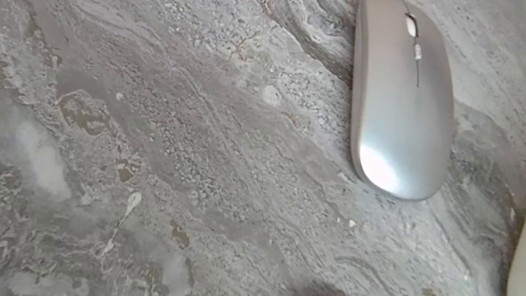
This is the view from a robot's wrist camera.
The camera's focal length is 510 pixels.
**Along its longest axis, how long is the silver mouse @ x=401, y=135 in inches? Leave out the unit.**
4.0

